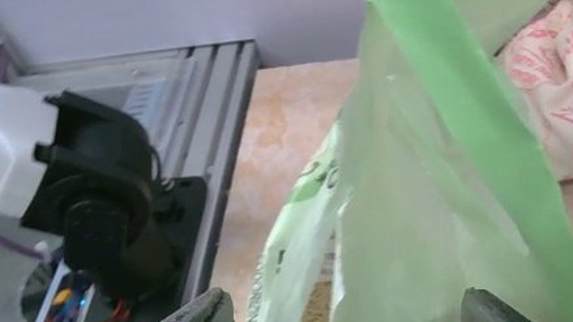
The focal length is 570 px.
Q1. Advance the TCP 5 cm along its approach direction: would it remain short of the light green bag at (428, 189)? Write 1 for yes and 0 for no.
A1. 0

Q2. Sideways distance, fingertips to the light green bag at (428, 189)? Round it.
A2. Right by 0.02 m.

